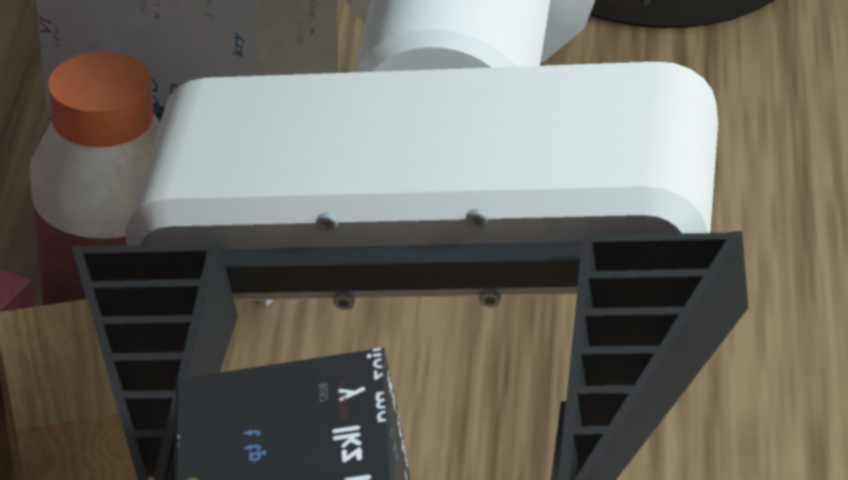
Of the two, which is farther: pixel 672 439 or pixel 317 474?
pixel 672 439

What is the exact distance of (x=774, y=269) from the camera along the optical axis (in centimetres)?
84.1

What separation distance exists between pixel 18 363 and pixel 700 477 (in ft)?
0.674

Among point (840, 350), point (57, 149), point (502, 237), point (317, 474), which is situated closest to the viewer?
point (317, 474)

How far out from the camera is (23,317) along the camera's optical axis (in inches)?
29.04

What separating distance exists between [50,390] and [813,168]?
0.302 meters

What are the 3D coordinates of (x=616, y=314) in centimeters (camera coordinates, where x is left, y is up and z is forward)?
(-4.1, -1.6, 53.7)

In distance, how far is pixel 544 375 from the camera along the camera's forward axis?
0.798 metres

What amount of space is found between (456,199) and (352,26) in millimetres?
389

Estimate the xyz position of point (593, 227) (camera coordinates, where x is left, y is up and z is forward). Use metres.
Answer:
(-0.037, 0.003, 0.561)

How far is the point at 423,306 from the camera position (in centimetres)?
82.3

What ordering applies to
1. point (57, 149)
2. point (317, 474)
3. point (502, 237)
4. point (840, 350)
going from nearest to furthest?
point (317, 474)
point (502, 237)
point (57, 149)
point (840, 350)

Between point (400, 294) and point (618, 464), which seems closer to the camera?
point (618, 464)

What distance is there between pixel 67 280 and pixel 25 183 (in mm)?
111

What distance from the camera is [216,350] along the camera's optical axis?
56.7 centimetres

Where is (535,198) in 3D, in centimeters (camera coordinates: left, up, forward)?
(-2.5, 0.9, 56.1)

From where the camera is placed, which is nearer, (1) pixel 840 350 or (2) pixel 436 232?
(2) pixel 436 232

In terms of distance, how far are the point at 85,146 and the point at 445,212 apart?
0.678 ft

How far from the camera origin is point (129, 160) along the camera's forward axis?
74.6 centimetres

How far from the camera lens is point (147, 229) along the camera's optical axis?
580 millimetres

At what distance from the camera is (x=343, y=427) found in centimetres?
51.1

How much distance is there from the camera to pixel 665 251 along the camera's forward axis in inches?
21.73

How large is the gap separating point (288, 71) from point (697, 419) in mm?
165
